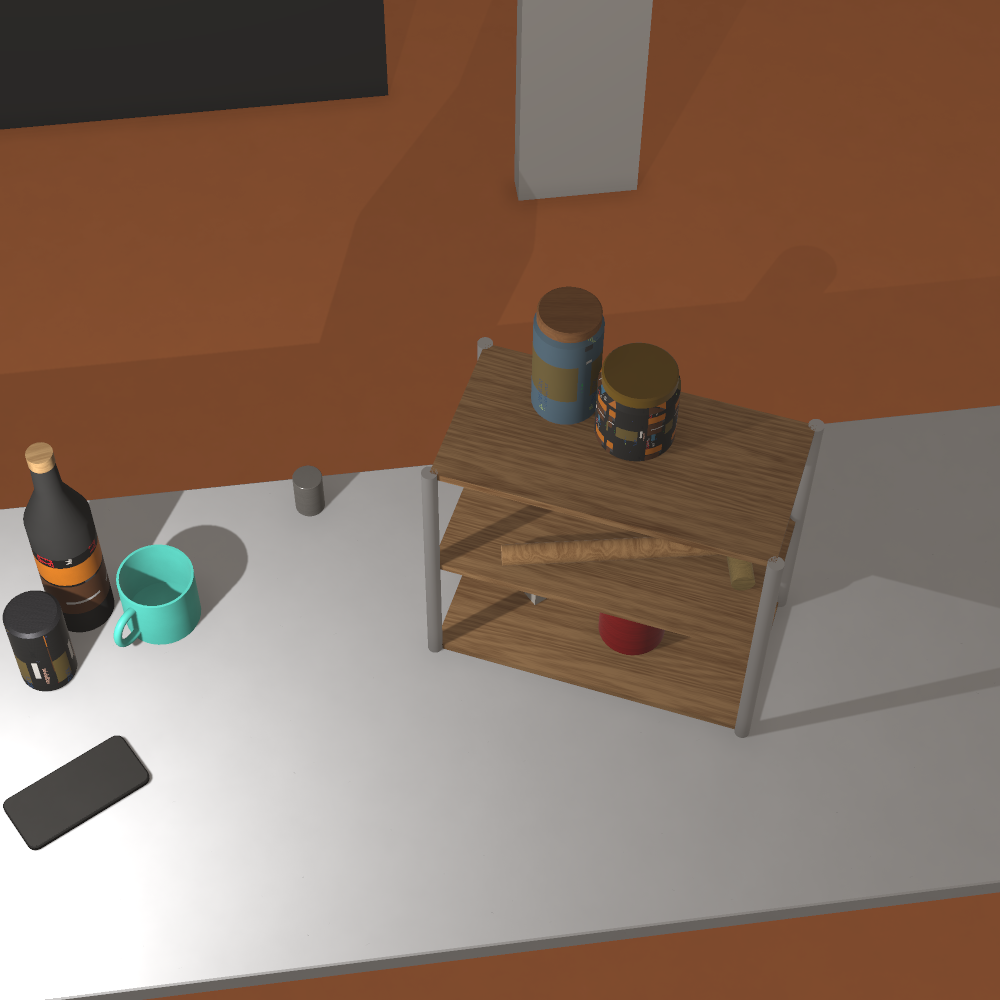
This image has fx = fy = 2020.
1. Depth estimate for the bottle @ 66,545, please.
2.28 m.
2. What is the depth value of the phone @ 76,792?
2.28 m.
3. How far does the jar @ 567,355 lie from the point of view of this shot?
2.08 m.
4. Need depth of the mug @ 157,596 from the camera.
2.45 m.
5. So which is further, pixel 77,470 or pixel 477,6?
Pixel 477,6.
6. depth of pixel 14,166 relative to pixel 446,632, how much more
1.72 m.
7. Guess how far pixel 965,103 is from the lens.
4.27 m.
